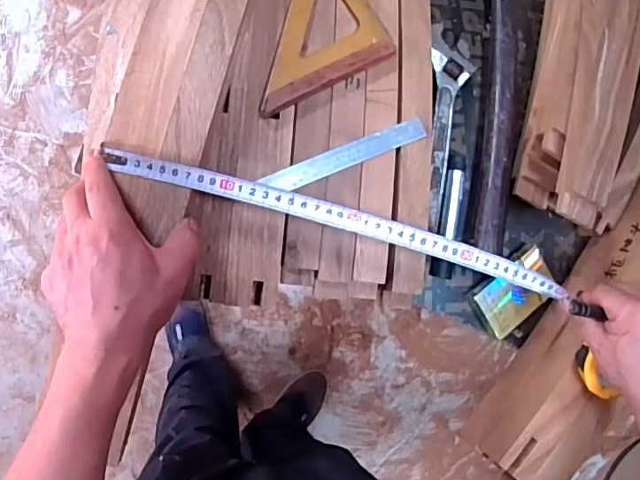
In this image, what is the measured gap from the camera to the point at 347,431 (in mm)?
1251

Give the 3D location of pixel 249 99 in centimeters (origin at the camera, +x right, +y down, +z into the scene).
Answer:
(-5.9, -12.6, 47.3)

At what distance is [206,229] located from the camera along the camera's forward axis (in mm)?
462

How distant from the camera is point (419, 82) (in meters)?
0.503

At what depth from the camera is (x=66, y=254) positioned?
34.8cm

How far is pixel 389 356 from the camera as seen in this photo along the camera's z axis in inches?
50.34

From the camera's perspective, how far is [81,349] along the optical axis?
32.5 cm

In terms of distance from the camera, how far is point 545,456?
0.471 metres

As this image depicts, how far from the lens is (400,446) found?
1.283m

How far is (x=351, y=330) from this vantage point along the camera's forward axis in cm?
126.0

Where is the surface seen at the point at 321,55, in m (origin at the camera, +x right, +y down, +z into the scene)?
(0.007, -0.167, 0.475)
